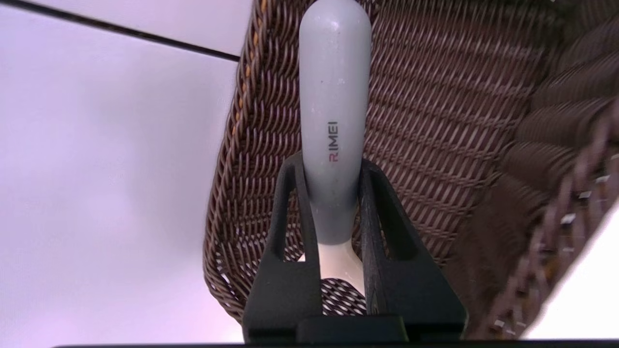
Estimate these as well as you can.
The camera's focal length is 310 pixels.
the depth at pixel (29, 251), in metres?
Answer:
0.170
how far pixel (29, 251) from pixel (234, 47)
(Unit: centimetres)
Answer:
16.6
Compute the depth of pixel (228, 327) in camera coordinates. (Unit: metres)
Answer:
0.364
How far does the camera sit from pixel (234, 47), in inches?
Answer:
7.9
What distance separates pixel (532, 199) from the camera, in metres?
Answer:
0.137
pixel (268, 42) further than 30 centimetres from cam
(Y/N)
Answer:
N
